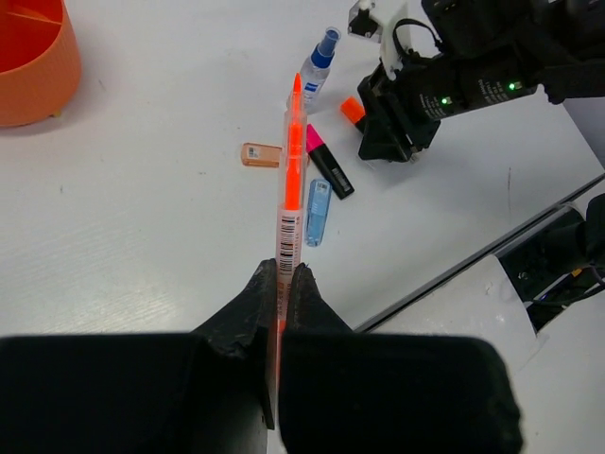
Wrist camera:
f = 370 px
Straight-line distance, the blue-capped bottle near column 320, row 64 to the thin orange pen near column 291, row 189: 32 centimetres.
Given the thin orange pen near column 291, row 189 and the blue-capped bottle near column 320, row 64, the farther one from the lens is the blue-capped bottle.
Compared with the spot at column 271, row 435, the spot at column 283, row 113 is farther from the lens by 40 centimetres.
